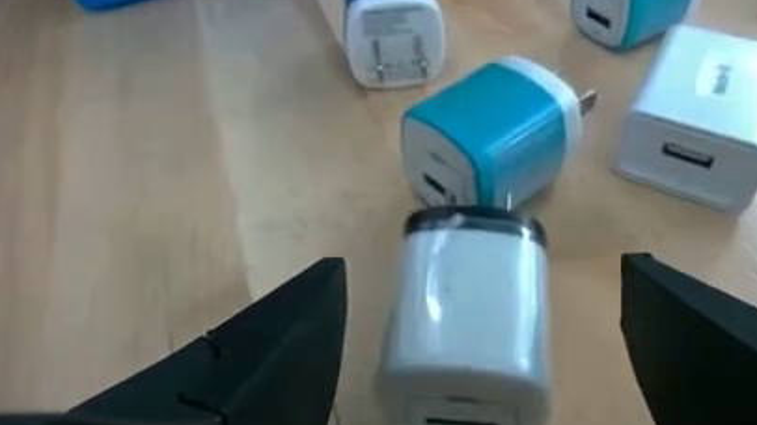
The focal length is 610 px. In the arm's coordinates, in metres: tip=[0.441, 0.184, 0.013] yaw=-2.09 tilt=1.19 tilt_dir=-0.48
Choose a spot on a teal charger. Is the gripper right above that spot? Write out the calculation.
Teal charger: pixel (489, 133)
Where the gripper would land: (497, 290)
Offset right in the picture ≈ 0.001 m
Offset up in the picture ≈ 0.040 m
Picture right, in the arm's axes = (cos(yaw), sin(yaw)) = (cos(-2.09), sin(-2.09)) = (-0.496, -0.868)
Picture up, in the arm's axes = (-sin(yaw), cos(yaw)) = (0.868, -0.496)
Move = offset right × picture right + offset up × picture up = 0.001 × (-0.496, -0.868) + 0.040 × (0.868, -0.496) = (0.034, -0.021) m
New position = tip + move = (0.441, 0.184) + (0.034, -0.021) = (0.475, 0.163) m
Length of the move = √(0.034² + (-0.021)²) = 0.040 m
Lined up (within 0.02 m)? 0.040 ≥ 0.02, so no
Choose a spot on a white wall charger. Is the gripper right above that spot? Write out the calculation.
White wall charger: pixel (394, 30)
Where the gripper would land: (497, 290)
Offset right in the picture ≈ -0.024 m
Offset up in the picture ≈ 0.097 m
Picture right, in the arm's axes = (cos(yaw), sin(yaw)) = (cos(-2.09), sin(-2.09)) = (-0.496, -0.868)
Picture up, in the arm's axes = (-sin(yaw), cos(yaw)) = (0.868, -0.496)
Move = offset right × picture right + offset up × picture up = -0.024 × (-0.496, -0.868) + 0.097 × (0.868, -0.496) = (0.096, -0.027) m
New position = tip + move = (0.441, 0.184) + (0.096, -0.027) = (0.537, 0.157) m
Length of the move = √(0.096² + (-0.027)²) = 0.100 m
Lined up (within 0.02 m)? 0.100 ≥ 0.02, so no
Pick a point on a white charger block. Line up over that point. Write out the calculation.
White charger block: pixel (709, 105)
Where the gripper would land: (497, 290)
Offset right in the picture ≈ 0.056 m
Offset up in the picture ≈ 0.056 m
Picture right, in the arm's axes = (cos(yaw), sin(yaw)) = (cos(-2.09), sin(-2.09)) = (-0.496, -0.868)
Picture up, in the arm's axes = (-sin(yaw), cos(yaw)) = (0.868, -0.496)
Move = offset right × picture right + offset up × picture up = 0.056 × (-0.496, -0.868) + 0.056 × (0.868, -0.496) = (0.021, -0.076) m
New position = tip + move = (0.441, 0.184) + (0.021, -0.076) = (0.462, 0.108) m
Length of the move = √(0.021² + (-0.076)²) = 0.079 m
Already lined up (within 0.02 m)? 0.079 ≥ 0.02, so no
